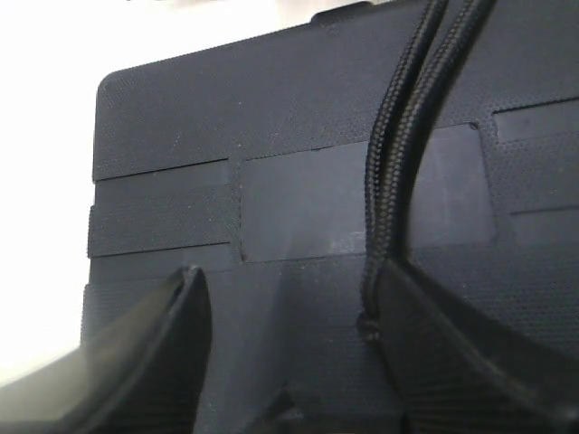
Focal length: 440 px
(1) For the log: distance between the spot at column 180, row 392 and the spot at column 88, row 186? Measure in centimeters.
Solution: Approx. 24.4 centimetres.
(2) How far does the spot at column 132, row 194 sit from the spot at column 262, row 113? Measure in centimeters.
Solution: Approx. 7.5 centimetres.
(3) The spot at column 132, row 194 vs the spot at column 180, row 392, which is nearer the lens?
Solution: The spot at column 180, row 392.
(4) Check if the spot at column 88, row 186 is closer to camera than the spot at column 489, row 287.
Solution: No.
(5) Tell me the distance from the camera to the spot at column 262, row 113. Measure in centimeters.
Solution: Approx. 20.2 centimetres.
(6) If you stretched a string from the spot at column 489, row 287 straight to the spot at column 324, row 121, how long would it be? Measure in centimeters.
Solution: Approx. 9.0 centimetres.
